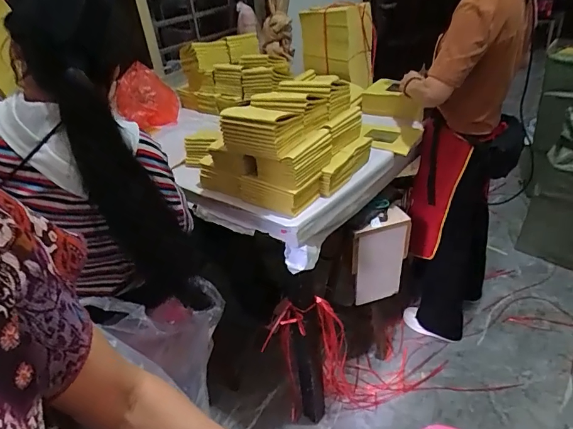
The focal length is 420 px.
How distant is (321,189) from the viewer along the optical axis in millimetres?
1021

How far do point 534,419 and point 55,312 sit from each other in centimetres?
155.6

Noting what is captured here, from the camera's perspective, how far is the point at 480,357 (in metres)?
1.51

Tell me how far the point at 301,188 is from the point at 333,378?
86.1 cm

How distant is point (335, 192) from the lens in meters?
1.06

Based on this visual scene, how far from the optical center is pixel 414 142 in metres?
1.27

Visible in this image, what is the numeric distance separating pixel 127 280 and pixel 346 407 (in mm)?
908

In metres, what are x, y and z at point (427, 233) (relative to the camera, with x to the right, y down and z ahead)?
(0.462, 0.061, 1.376)

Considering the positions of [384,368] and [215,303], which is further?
[384,368]

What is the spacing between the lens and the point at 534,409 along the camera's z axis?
4.526ft

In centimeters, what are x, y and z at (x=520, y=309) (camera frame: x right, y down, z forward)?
(94.9, 38.6, 170.2)

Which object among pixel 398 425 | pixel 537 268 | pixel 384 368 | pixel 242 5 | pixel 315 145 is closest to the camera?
pixel 315 145

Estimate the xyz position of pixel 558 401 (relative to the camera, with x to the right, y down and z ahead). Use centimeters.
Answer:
(89.5, 61.6, 138.3)

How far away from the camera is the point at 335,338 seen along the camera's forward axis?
121.7cm

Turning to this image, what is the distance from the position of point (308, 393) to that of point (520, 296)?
1012mm

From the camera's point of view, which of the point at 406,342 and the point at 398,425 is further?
the point at 406,342

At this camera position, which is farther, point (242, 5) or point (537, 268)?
point (242, 5)

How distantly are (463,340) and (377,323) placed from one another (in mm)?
344

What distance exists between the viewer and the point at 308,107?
3.350 ft

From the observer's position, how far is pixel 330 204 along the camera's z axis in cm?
105.6

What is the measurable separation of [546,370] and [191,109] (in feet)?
5.38

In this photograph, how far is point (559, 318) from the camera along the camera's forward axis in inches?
63.58

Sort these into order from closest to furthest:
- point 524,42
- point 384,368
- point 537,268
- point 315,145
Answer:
point 315,145 < point 524,42 < point 384,368 < point 537,268
